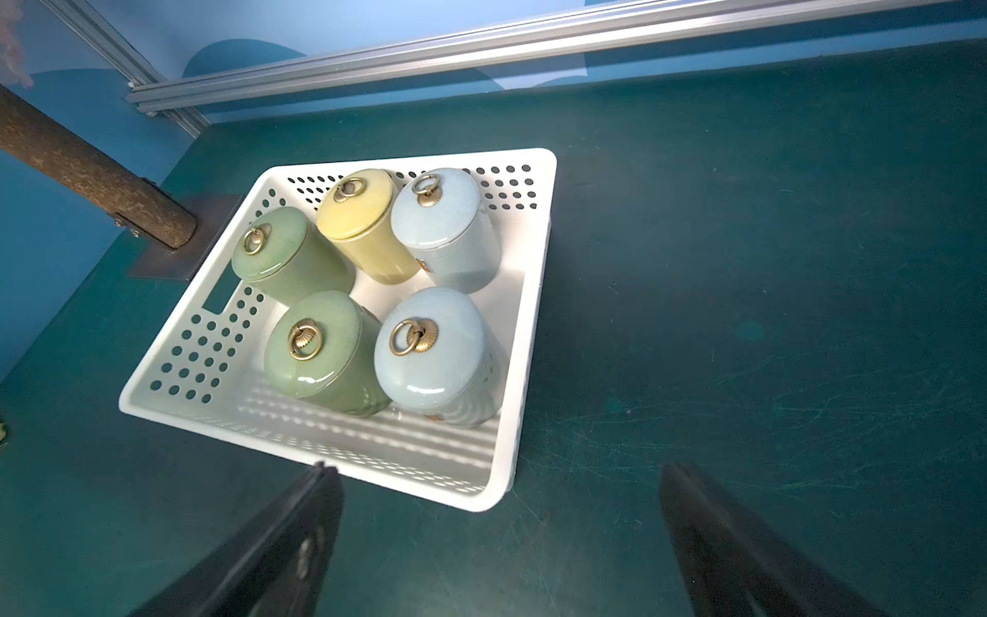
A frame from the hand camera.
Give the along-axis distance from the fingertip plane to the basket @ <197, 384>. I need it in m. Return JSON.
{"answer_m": 0.197}
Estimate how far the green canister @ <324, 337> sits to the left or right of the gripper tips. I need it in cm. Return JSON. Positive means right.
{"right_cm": -12.8}
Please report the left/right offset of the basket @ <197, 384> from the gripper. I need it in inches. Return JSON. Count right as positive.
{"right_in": -11.3}
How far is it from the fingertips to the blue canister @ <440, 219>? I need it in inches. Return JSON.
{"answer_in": 8.6}
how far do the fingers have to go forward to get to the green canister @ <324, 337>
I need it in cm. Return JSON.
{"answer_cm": 15.3}
